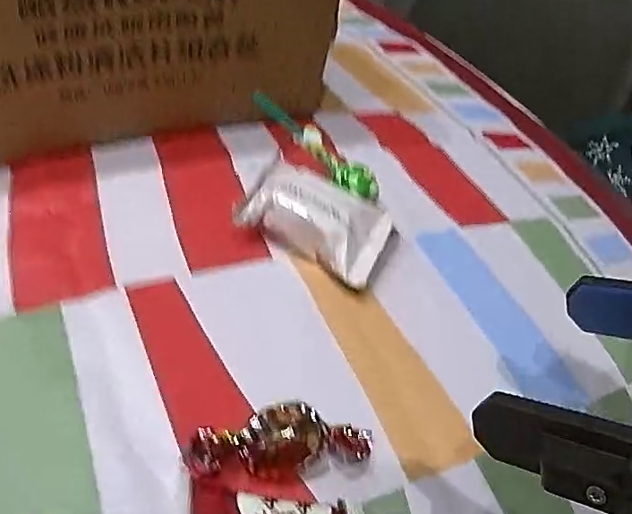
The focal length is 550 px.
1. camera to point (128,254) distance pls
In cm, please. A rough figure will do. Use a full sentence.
The distance between the lens and point (128,254) is 22 centimeters.
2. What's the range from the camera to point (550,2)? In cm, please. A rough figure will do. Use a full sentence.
Seen from the camera, point (550,2) lies at a depth of 71 centimeters.
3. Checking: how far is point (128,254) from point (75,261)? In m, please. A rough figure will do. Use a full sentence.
A straight line from point (128,254) to point (75,261) would be 0.02 meters long.
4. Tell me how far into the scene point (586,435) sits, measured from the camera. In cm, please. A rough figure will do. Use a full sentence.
In camera coordinates, point (586,435) has a depth of 11 centimeters.
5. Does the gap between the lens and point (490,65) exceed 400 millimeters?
yes
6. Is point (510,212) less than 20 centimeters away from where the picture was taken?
no
